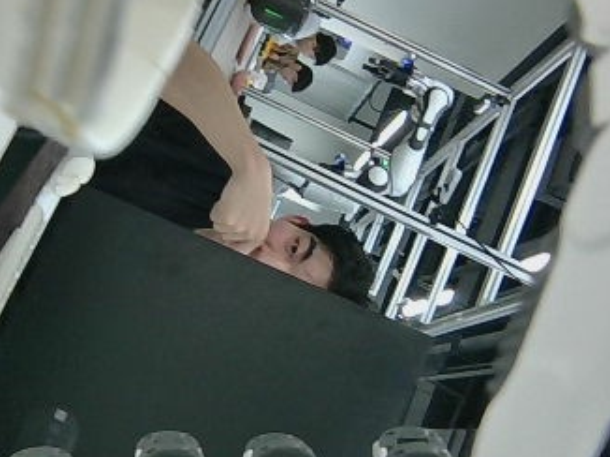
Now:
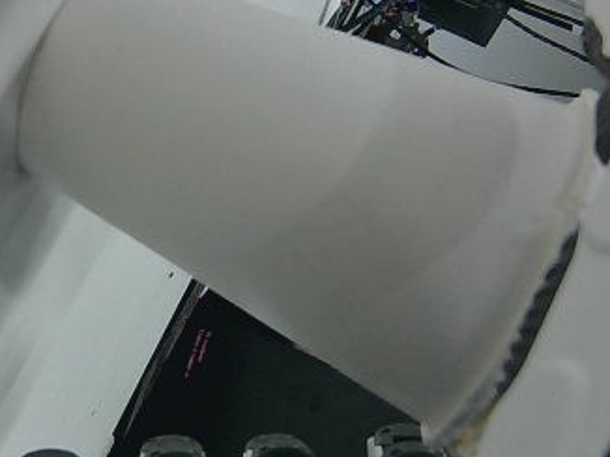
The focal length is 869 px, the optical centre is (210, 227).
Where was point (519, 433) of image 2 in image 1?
on the gripper
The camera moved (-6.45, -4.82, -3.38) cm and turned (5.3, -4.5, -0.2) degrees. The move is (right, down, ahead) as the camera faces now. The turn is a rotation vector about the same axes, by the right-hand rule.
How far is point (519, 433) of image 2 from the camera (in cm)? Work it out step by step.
In image 1: it moves with the camera, so can't triangulate
Depth ~ 8.2 cm
